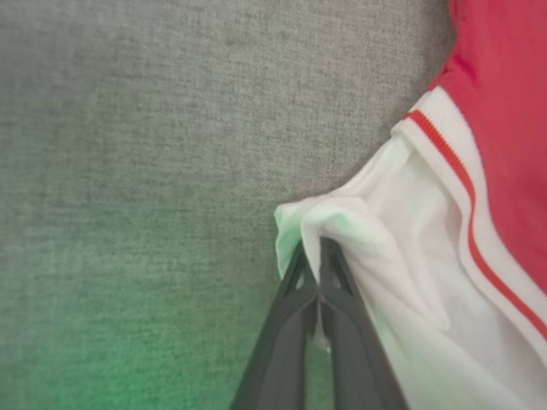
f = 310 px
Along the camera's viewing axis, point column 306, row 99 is 10.4 centimetres out.
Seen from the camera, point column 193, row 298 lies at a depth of 9.6 centimetres.
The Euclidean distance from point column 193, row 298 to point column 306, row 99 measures 7.2 centimetres.
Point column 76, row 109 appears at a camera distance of 9.0 centimetres.
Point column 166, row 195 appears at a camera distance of 9.5 centimetres.
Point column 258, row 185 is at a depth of 10.1 centimetres.
